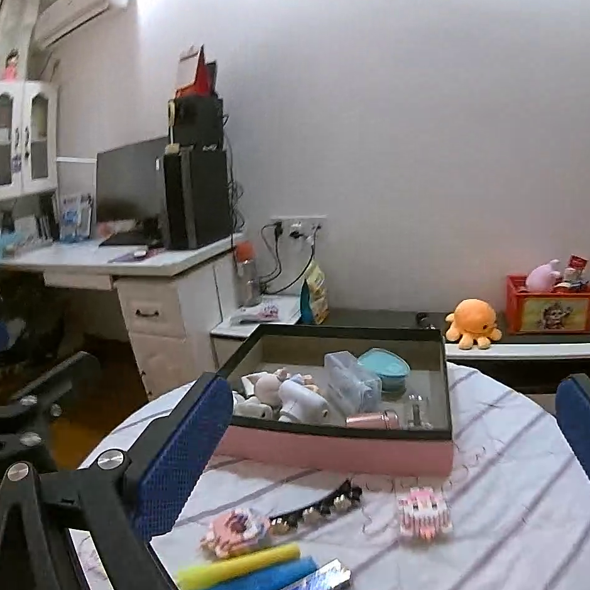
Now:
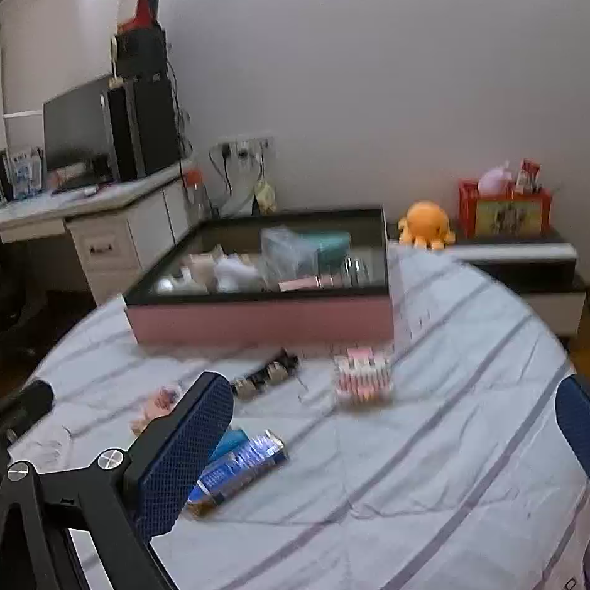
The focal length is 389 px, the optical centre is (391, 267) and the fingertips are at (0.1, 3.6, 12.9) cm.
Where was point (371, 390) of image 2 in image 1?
[432, 531]
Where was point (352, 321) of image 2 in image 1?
[414, 460]
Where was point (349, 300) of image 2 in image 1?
[413, 442]
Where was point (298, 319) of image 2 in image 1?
[362, 453]
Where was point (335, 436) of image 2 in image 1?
[396, 569]
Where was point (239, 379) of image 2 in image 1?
[305, 507]
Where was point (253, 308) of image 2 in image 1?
[319, 439]
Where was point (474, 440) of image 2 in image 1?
[520, 576]
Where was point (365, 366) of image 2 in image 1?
[428, 508]
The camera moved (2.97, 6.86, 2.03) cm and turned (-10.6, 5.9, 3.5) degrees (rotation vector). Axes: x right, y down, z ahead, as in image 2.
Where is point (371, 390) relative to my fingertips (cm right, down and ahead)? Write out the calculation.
Match in image 1: (432, 531)
Lens distortion: too large to triangulate
Depth ~ 27.2 cm
Right of the camera ~ -1.4 cm
Down from the camera ~ 9.0 cm
From the fingertips = (right, down, depth) - fingertips = (-1.4, 9.0, 27.2) - (0.1, 3.6, 12.9) = (-1.5, 5.4, 14.3) cm
Is that point where the fingertips would close? no
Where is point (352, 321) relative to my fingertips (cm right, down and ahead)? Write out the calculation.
Match in image 1: (414, 460)
Lens distortion: too large to triangulate
Depth ~ 34.6 cm
Right of the camera = (x - centre x) * depth / focal length = (352 - 391) * 34.6 / 389 = -3.5 cm
Down from the camera = (y - centre y) * depth / focal length = (321 - 267) * 34.6 / 389 = 4.8 cm
From the fingertips = (right, down, depth) - fingertips = (-3.5, 4.8, 34.6) - (0.1, 3.6, 12.9) = (-3.6, 1.2, 21.7) cm
Is that point where the fingertips would close? no
